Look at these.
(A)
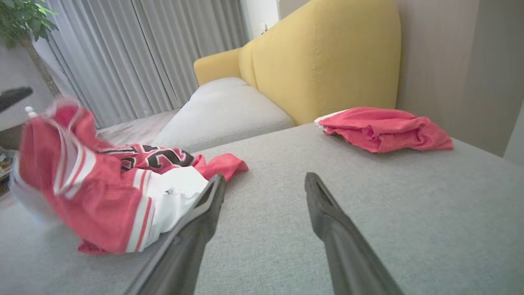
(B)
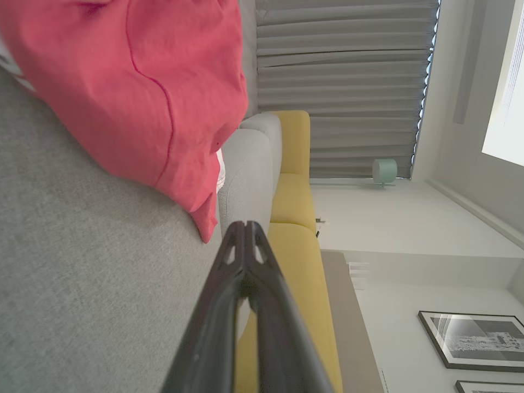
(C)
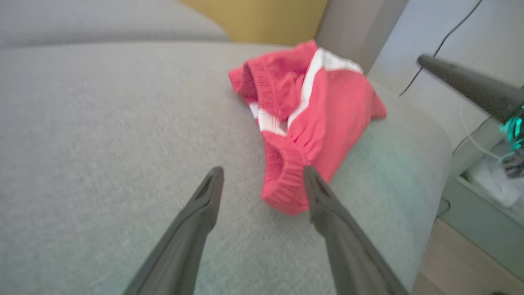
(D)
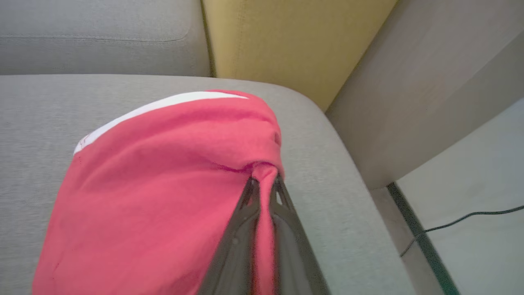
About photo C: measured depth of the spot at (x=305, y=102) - 18 cm
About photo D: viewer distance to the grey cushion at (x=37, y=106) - 21 cm
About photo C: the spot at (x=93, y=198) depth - 11 cm
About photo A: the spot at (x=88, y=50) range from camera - 301 cm
